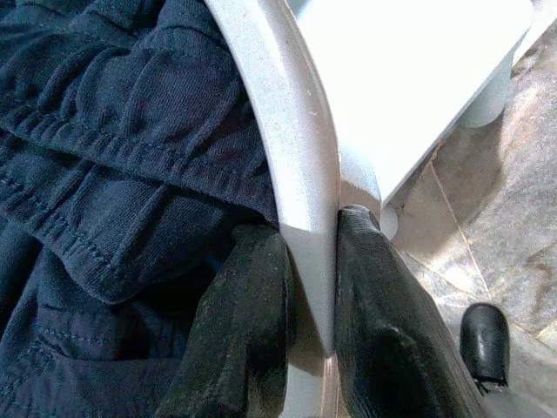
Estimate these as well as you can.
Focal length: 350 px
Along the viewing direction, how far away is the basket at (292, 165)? 0.082 m
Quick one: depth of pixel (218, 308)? 0.065 m
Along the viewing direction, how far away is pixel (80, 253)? 0.090 m
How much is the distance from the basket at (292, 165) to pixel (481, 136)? 0.612 m
